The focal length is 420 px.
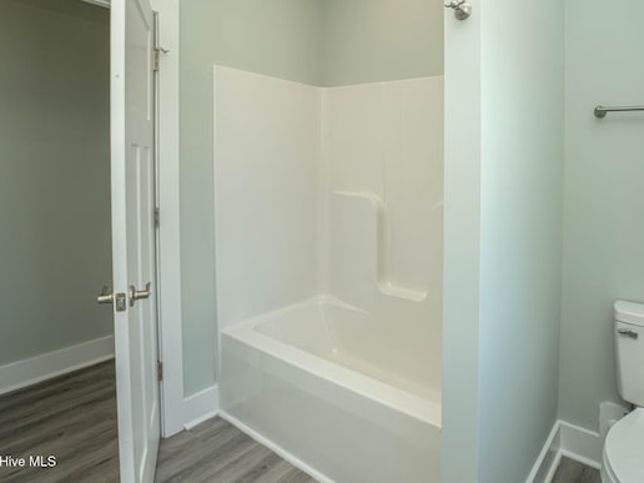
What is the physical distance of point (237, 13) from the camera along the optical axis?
225cm

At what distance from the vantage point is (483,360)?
113 centimetres

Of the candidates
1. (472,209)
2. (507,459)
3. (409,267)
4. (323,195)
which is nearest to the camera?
(472,209)

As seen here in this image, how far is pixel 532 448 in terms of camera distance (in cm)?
160

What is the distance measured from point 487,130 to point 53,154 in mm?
2715

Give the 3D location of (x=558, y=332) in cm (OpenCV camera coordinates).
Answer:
(109, 42, 186)

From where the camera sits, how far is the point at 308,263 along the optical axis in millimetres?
2706

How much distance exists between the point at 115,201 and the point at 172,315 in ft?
3.30

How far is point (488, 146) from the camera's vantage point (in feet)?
3.57

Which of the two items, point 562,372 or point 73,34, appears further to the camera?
point 73,34

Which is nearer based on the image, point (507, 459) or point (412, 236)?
point (507, 459)

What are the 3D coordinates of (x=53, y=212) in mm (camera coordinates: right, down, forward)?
(-1698, -182, 2794)

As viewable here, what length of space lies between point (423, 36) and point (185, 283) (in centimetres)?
174

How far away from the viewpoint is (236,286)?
235 cm

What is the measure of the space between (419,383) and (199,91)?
188 cm

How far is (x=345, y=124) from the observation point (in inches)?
99.7

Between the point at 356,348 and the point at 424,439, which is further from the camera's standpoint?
the point at 356,348

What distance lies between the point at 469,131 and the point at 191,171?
1494 mm

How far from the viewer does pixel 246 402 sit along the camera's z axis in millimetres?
2160

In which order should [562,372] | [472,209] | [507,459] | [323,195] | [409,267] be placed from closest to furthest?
[472,209] → [507,459] → [562,372] → [409,267] → [323,195]

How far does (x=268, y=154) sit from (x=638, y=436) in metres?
2.11

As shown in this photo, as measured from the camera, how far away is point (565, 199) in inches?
71.3

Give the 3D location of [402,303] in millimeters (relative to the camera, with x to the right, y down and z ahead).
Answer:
(442, 340, 2259)
